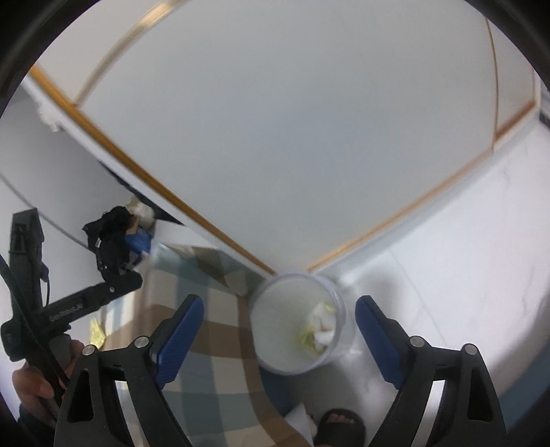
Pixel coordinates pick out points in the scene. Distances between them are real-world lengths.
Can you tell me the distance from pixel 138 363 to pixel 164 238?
148.3cm

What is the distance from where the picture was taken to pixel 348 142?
27.3cm

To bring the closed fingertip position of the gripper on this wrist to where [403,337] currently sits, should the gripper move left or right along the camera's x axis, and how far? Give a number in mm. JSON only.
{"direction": "right", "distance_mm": 49}

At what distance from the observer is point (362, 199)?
368mm

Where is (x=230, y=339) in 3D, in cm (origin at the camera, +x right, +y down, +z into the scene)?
(-8.4, 17.2, 32.3)

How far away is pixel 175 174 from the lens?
0.241 meters

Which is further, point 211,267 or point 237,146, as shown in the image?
point 211,267

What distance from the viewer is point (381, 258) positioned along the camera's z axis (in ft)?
1.757

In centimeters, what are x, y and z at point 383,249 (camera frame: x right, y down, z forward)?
(28.1, 2.9, 53.1)

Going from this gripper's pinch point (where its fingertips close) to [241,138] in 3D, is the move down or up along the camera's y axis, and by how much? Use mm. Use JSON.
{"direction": "up", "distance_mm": 157}

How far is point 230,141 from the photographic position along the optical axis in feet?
0.760

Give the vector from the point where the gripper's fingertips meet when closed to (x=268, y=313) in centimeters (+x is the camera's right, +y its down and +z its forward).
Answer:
(-2.7, 12.7, 31.1)

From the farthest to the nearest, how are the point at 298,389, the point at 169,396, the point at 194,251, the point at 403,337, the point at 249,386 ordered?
1. the point at 298,389
2. the point at 194,251
3. the point at 249,386
4. the point at 169,396
5. the point at 403,337

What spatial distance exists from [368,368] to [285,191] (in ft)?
1.486

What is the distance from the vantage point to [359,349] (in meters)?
0.452

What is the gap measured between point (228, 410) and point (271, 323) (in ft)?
0.778

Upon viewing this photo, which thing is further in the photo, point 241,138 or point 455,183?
point 455,183

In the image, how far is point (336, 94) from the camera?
0.701ft

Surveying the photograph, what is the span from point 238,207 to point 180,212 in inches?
3.42

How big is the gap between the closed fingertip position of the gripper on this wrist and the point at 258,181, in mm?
197

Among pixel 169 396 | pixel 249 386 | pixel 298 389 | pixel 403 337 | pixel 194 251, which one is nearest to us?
pixel 403 337

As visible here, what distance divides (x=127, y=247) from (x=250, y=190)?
132.2 centimetres

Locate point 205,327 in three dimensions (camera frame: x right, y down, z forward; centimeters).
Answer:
(-11.8, 14.0, 29.8)

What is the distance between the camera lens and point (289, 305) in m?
0.479

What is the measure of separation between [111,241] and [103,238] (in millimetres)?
84

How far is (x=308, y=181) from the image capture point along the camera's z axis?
30.8 centimetres

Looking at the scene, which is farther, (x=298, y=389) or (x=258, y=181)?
(x=298, y=389)
